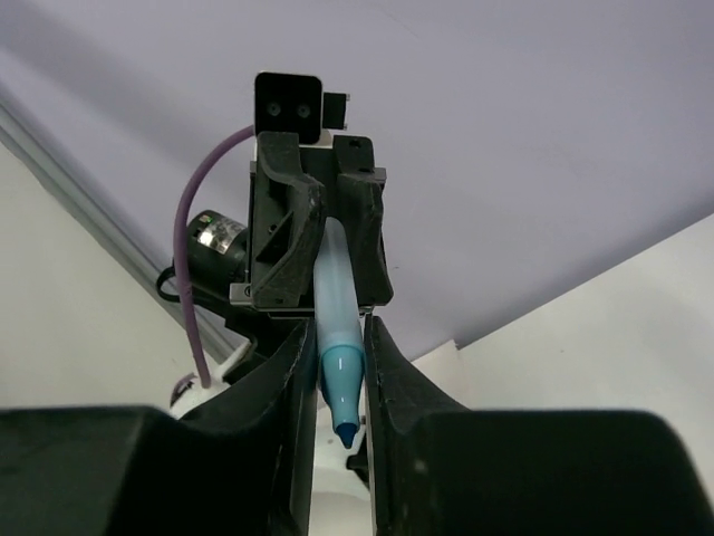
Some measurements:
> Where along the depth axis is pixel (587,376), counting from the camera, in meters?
0.479 m
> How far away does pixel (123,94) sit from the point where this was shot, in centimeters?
54.8 cm
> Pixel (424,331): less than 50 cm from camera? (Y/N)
N
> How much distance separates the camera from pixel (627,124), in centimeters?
54.5 cm
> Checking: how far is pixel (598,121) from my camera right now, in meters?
0.546 m
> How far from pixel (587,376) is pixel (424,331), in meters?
0.258 m
